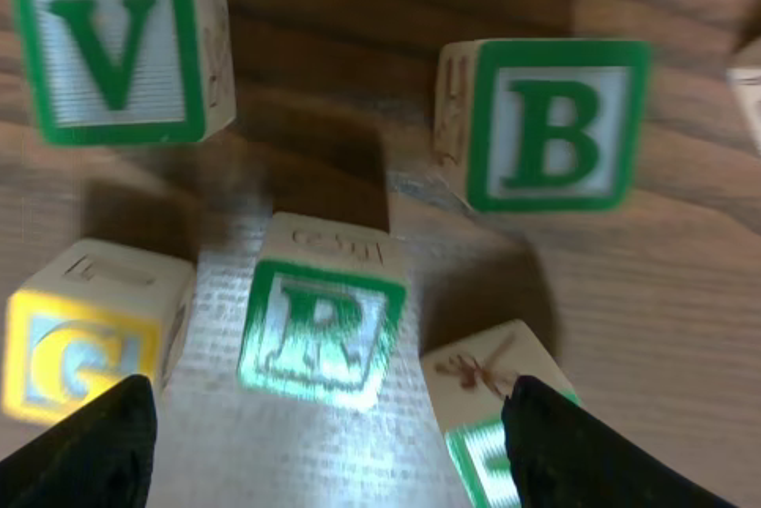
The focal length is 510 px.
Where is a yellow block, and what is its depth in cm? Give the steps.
Pixel: (79, 344)
Opposite edges: (5, 354), (155, 365)
Apparent span = √((155 - 5)² + (365 - 354)²) = 150 px
Physical span ≈ 3.1 cm
Distance = focal length · physical span / apparent span = 510 · 3.1 / 150 = 10.5 cm
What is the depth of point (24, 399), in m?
0.106
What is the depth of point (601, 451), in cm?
6.6
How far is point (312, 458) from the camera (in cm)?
14.9
